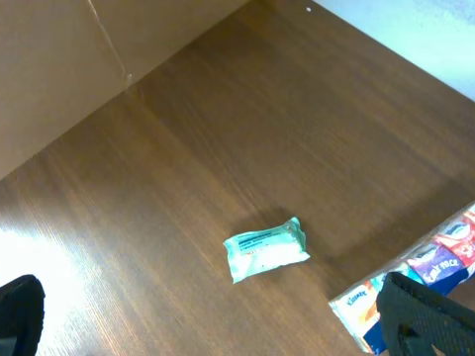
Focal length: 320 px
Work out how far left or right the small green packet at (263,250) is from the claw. right by 5.6 centimetres
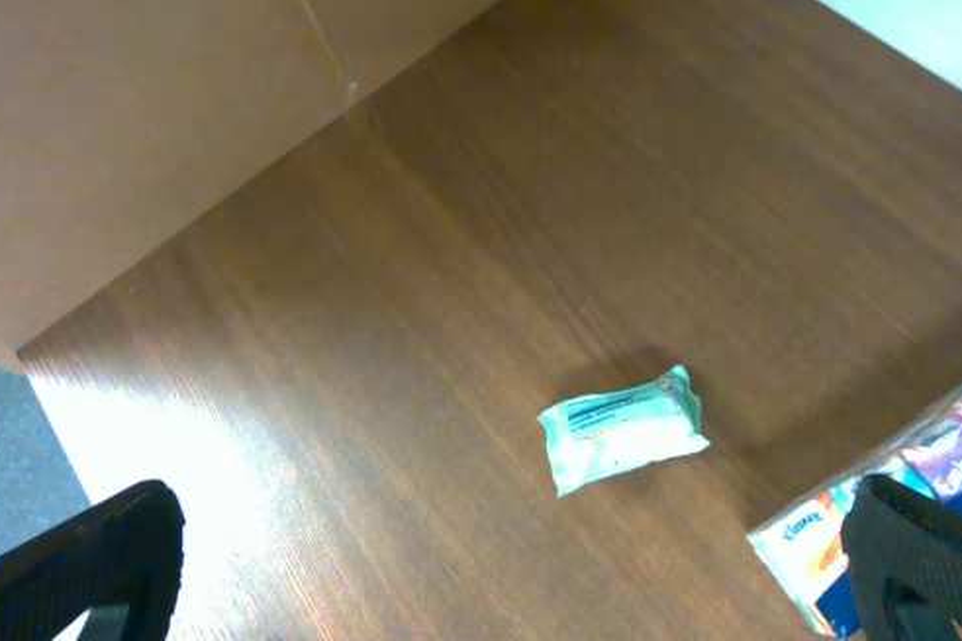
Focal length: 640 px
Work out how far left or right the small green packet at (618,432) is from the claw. right by 5.6 centimetres
